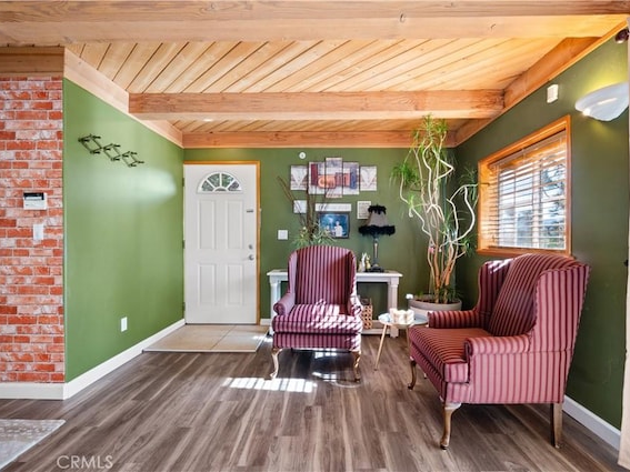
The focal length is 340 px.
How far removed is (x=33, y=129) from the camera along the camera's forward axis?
98.8 inches

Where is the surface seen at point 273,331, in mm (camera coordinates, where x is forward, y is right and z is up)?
(2828, -336, -794)

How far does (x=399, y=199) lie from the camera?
4.35m

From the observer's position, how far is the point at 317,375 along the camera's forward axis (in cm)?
285

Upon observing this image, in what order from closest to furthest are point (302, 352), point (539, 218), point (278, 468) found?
point (278, 468) < point (539, 218) < point (302, 352)

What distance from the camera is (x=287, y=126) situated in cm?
418

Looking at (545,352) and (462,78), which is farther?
(462,78)

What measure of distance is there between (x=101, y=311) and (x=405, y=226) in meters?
3.37

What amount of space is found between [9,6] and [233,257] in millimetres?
3042

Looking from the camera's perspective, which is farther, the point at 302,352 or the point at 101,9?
the point at 302,352

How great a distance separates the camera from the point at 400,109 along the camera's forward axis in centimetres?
316

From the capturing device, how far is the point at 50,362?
8.27 feet

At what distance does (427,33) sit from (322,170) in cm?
253

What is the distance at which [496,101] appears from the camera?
307 centimetres

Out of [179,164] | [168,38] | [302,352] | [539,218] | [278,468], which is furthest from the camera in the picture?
[179,164]

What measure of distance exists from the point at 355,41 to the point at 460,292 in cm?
306

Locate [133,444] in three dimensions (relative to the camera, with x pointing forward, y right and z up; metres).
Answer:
(1.95, -1.02, -1.18)

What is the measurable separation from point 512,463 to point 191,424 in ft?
6.03

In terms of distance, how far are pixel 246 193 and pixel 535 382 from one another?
143 inches

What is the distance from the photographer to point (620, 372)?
180 cm

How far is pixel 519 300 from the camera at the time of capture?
2111 mm

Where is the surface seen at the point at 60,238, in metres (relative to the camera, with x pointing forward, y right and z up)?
(2.52, -1.83, -0.02)

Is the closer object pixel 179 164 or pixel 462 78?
pixel 462 78
